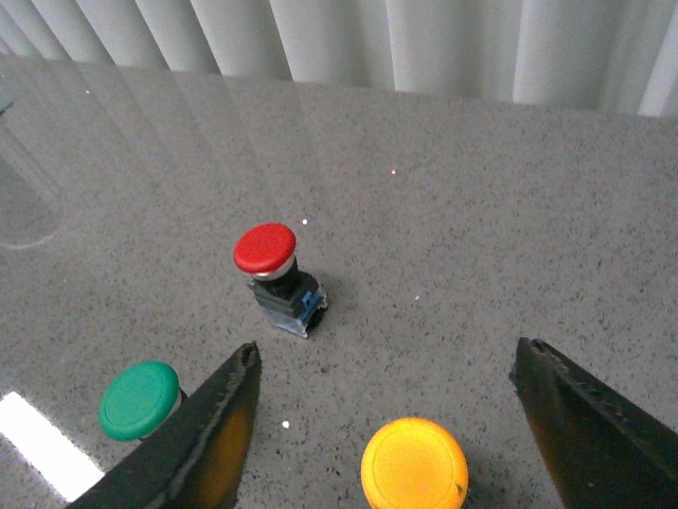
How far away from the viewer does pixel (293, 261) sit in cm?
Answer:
26.5 cm.
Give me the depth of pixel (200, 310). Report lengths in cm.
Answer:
33.1 cm.
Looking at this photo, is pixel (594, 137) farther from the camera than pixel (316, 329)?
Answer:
Yes.
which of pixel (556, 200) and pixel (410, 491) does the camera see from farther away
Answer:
Pixel (556, 200).
